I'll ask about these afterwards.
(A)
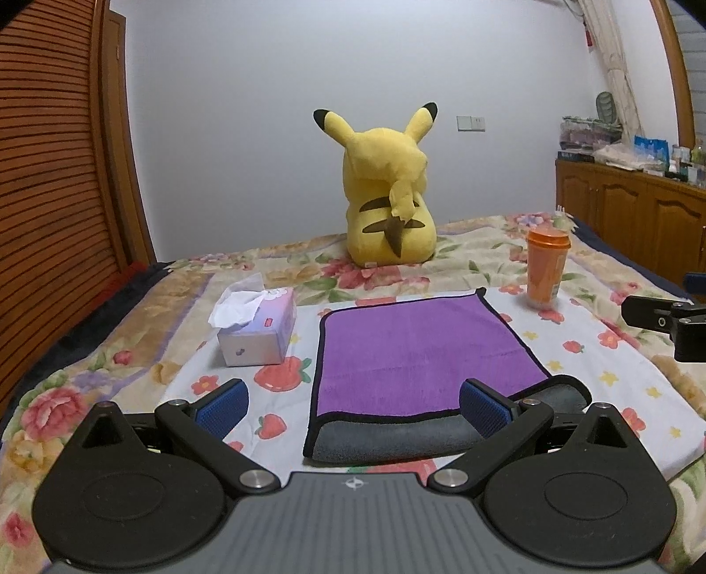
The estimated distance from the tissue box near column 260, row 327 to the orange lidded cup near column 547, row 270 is 46 cm.
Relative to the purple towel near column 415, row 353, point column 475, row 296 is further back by 13 cm.
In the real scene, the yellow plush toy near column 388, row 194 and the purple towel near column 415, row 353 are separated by 46 cm, point to point.
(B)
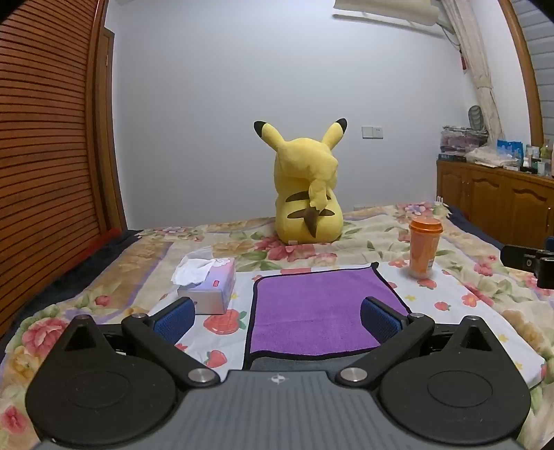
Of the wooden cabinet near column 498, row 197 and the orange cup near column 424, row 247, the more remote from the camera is the wooden cabinet.
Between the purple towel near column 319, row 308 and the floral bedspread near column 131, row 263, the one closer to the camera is the purple towel.
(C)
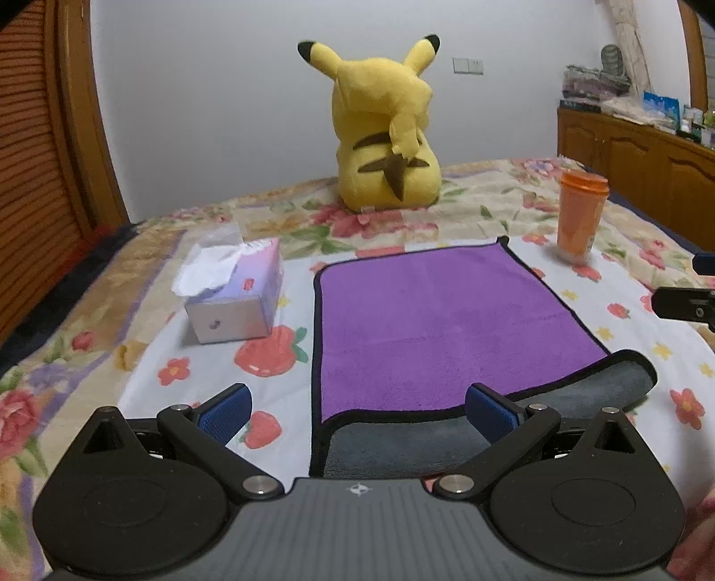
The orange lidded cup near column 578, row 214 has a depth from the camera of 38 cm.
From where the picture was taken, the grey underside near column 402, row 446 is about 21 cm away.
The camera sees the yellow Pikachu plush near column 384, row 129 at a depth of 61 cm.
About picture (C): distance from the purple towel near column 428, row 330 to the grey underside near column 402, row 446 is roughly 15 cm
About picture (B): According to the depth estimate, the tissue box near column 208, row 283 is 47 cm from the camera.
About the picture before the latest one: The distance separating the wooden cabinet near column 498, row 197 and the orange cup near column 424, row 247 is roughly 120 cm.
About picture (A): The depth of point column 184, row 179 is 159 cm.
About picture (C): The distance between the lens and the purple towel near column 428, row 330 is 33 cm.
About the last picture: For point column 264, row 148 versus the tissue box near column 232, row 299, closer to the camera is the tissue box near column 232, row 299.
